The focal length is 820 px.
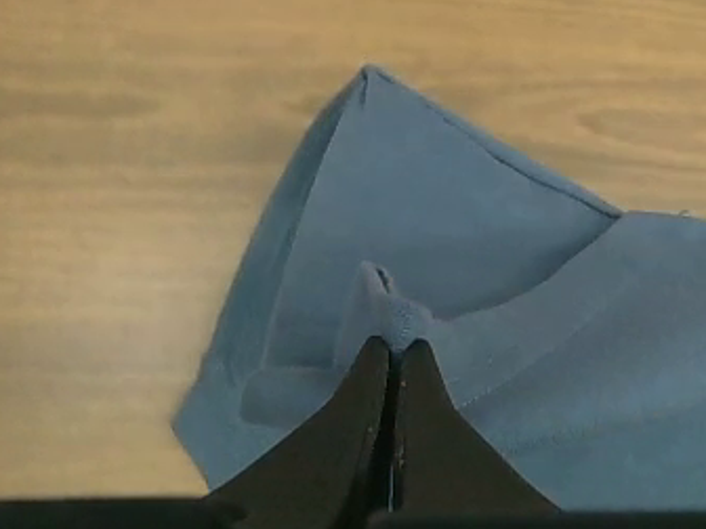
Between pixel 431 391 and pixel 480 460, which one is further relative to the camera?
pixel 431 391

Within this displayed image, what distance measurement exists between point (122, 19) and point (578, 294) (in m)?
0.21

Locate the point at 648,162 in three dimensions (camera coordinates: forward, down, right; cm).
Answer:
(35.2, -4.5, 13.0)

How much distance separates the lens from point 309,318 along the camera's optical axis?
1.060ft

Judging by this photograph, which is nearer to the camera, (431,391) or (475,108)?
(431,391)

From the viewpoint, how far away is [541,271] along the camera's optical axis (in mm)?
339

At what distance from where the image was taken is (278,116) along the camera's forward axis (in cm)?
33.9

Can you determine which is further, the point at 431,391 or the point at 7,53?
the point at 7,53

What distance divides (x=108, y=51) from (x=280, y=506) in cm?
29.4

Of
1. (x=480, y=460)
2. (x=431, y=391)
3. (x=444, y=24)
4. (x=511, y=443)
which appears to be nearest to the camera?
(x=480, y=460)

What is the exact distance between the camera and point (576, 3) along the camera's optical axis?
1.163ft

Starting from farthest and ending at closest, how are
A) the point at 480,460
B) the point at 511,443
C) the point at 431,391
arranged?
the point at 511,443
the point at 431,391
the point at 480,460

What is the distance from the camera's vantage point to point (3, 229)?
32.7 cm

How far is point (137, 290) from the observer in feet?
1.08

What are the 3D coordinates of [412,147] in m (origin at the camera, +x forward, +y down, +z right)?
(0.339, -0.048, 0.025)

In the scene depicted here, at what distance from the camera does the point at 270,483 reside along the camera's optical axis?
0.08 metres

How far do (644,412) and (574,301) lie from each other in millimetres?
56

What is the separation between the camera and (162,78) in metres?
0.34

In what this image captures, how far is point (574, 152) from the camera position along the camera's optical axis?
349 millimetres

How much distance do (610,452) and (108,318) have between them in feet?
0.69

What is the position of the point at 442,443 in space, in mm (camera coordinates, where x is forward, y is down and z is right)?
(93, 20, 10)

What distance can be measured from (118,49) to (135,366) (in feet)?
0.41
